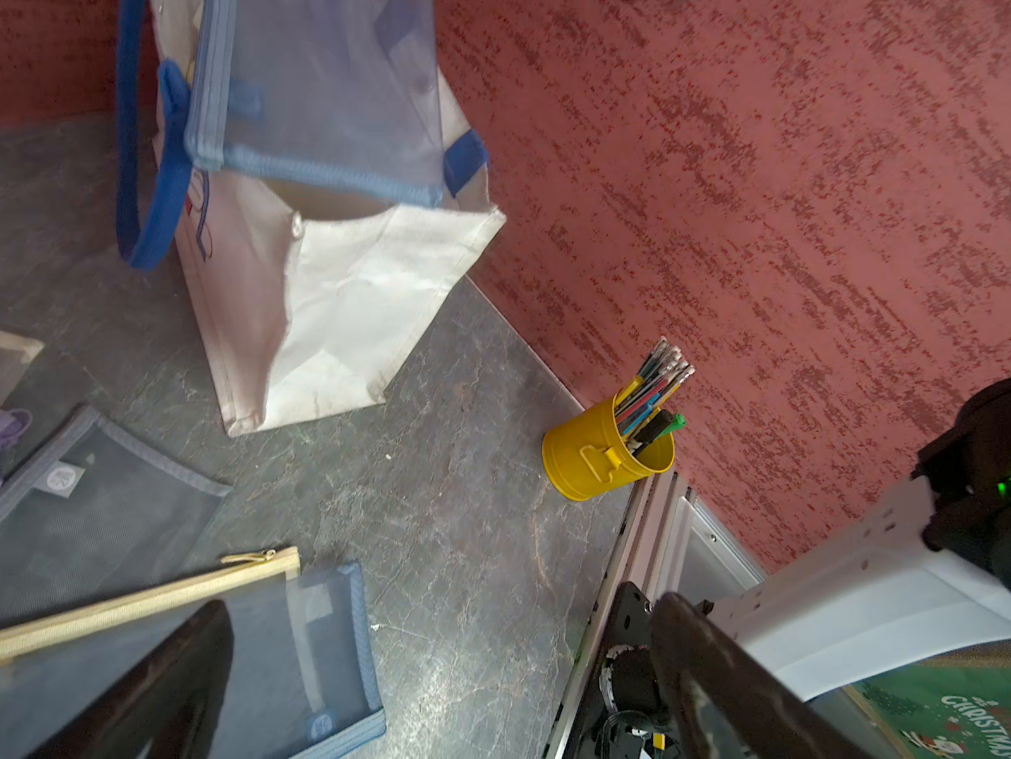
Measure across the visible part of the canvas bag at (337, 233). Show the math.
Physical size ≈ 19.8 cm
Edges: (150, 209), (481, 252)
Size in pixels = √((481 - 150)² + (252 - 209)²) = 334 px
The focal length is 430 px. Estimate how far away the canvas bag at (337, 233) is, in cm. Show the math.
Distance = focal length · physical size / size in pixels = 430 · 19.8 / 334 = 25.5 cm
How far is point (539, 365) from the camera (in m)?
0.600
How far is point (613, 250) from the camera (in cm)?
54.0
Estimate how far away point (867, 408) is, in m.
0.471
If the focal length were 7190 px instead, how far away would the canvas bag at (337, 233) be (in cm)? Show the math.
Distance = focal length · physical size / size in pixels = 7190 · 19.8 / 334 = 426.2 cm
